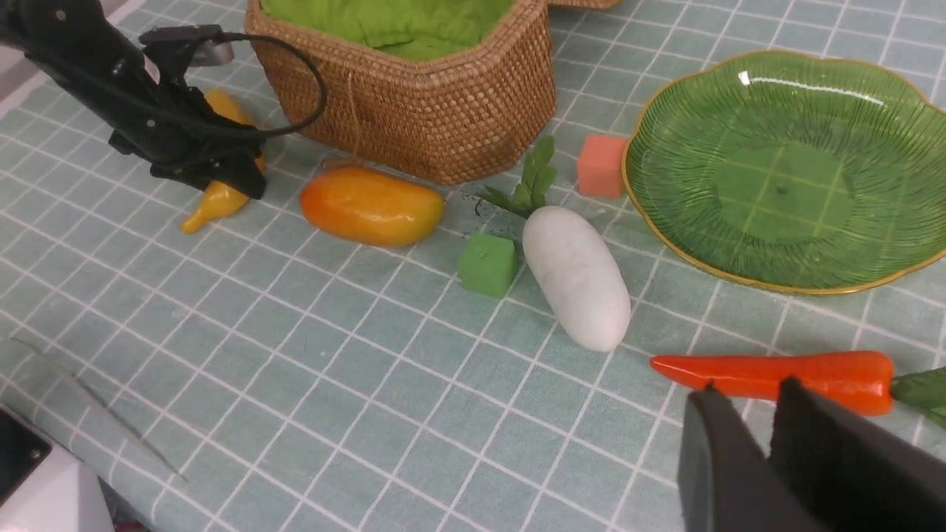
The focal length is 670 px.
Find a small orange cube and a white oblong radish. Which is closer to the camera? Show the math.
Small orange cube: at (602, 152), depth: about 55.5 cm
White oblong radish: at (570, 259), depth: about 47.4 cm
Compare the depths: 47.4 < 55.5
Closer to the camera: white oblong radish
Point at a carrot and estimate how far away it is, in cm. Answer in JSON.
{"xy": [848, 375], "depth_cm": 41.1}
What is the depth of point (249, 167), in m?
0.581
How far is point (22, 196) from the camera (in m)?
0.709
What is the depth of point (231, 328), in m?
0.558
